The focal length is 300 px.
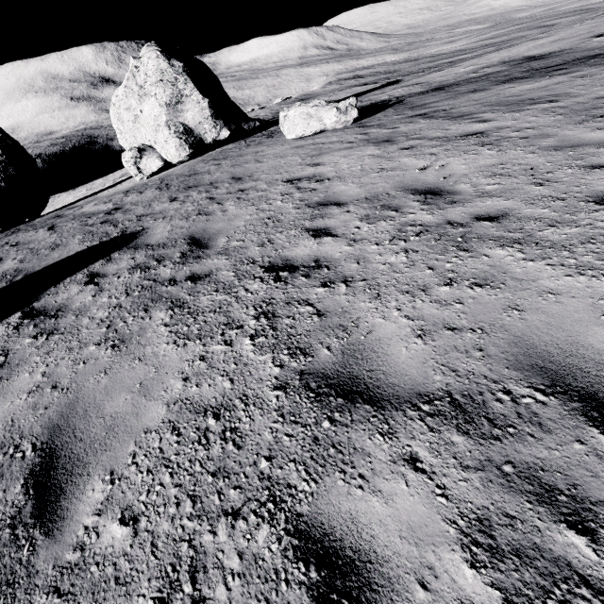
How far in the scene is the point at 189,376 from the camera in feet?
9.72

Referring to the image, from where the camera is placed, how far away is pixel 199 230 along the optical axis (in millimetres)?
6164

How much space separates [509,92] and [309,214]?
8639mm

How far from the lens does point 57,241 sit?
800 cm

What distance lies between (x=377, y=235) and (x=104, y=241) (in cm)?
634

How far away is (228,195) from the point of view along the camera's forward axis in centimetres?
771

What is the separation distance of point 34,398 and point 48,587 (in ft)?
6.66

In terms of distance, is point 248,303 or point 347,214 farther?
point 347,214

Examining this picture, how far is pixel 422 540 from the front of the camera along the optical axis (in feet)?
5.24

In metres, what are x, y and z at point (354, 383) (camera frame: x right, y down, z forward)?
(0.43, 0.66, 2.45)

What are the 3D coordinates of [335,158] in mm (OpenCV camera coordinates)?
(893, -3835, 8047)

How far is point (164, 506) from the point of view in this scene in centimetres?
204

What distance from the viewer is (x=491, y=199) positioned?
427 cm

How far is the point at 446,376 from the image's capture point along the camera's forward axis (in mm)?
2305

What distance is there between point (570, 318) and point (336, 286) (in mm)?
2099

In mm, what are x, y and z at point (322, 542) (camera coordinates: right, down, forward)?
(114, 1345, 1691)

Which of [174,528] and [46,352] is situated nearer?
[174,528]

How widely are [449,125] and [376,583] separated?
9.23 metres

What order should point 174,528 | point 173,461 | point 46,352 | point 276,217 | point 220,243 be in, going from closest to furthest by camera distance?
1. point 174,528
2. point 173,461
3. point 46,352
4. point 220,243
5. point 276,217

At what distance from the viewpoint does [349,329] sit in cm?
293

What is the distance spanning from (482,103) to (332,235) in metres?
8.18

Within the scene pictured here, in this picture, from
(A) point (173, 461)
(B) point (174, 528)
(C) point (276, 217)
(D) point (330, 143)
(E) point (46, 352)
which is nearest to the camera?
(B) point (174, 528)

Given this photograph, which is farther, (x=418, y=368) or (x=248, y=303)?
(x=248, y=303)
